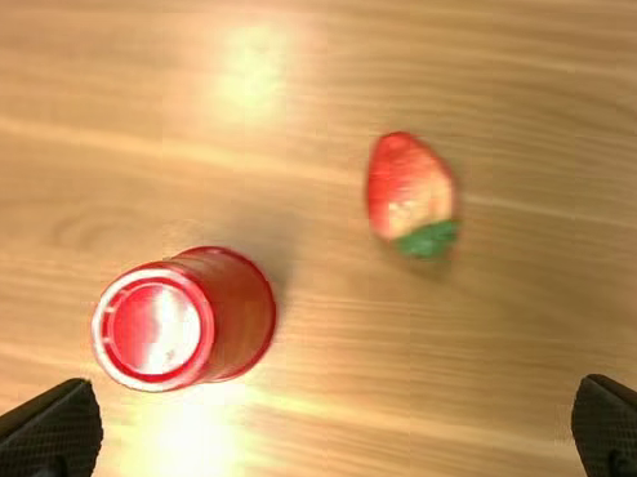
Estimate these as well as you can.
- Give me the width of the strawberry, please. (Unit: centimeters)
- 5.9 cm.
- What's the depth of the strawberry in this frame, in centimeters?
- 30.9 cm.
